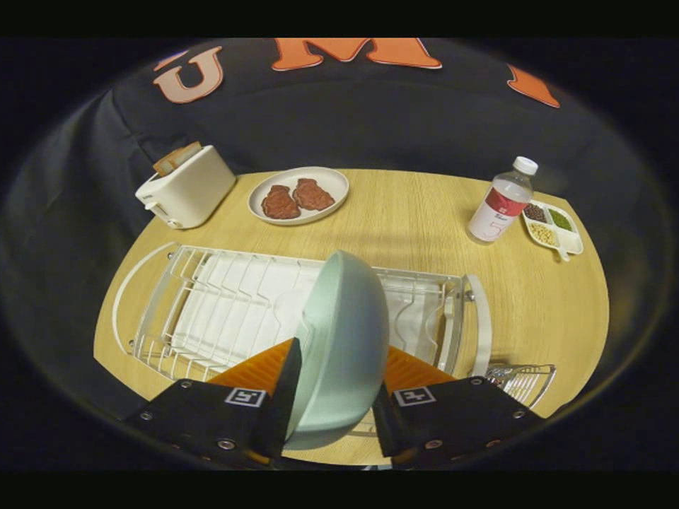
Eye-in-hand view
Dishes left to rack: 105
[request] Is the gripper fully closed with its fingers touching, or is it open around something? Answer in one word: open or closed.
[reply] Open
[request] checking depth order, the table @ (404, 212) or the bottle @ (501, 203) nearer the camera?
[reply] The bottle
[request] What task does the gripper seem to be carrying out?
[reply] Handling dishware at a dish rack
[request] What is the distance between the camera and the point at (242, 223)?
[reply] 16.6 inches
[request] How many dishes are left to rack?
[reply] 105 dishes
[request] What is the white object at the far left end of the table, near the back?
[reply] It is a white toaster with bread sticking out of it.
